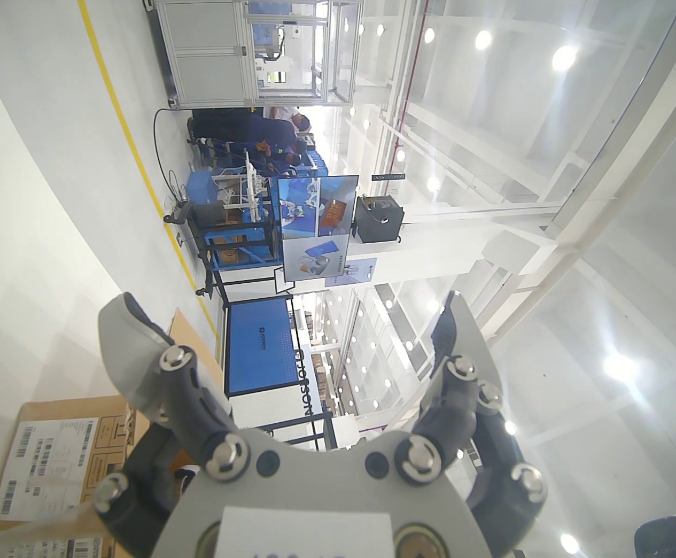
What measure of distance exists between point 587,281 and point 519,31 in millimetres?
5613

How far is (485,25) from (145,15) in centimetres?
704.7

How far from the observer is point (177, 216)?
7.710 feet

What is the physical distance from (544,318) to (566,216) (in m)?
3.631

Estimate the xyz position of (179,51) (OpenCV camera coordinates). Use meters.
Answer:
(-1.483, -2.147, 2.200)

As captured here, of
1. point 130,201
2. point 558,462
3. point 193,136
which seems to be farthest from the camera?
point 558,462

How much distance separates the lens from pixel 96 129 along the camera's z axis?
4.376 feet

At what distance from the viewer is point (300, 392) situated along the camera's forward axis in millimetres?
3242

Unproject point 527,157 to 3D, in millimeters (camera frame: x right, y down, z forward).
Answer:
(4545, -2898, 6139)

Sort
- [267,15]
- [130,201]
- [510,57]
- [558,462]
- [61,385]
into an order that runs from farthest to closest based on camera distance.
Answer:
[558,462], [510,57], [267,15], [130,201], [61,385]

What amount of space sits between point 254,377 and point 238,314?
106.6cm

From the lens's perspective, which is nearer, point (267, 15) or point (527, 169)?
point (267, 15)

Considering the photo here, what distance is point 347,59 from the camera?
284.7cm

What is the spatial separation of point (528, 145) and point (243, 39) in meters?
6.488

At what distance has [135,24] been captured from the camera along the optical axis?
5.937 ft

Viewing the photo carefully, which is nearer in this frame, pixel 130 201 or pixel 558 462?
pixel 130 201

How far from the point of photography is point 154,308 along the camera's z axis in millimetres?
1817

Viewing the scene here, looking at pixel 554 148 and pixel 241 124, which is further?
pixel 554 148

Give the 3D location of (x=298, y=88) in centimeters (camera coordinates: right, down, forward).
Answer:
(-47.5, -229.9, 303.1)

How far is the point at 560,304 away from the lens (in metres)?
6.557

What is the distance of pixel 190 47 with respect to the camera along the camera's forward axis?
2207 mm

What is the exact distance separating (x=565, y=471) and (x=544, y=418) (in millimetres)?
1394

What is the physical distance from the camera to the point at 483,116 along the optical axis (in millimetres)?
6525
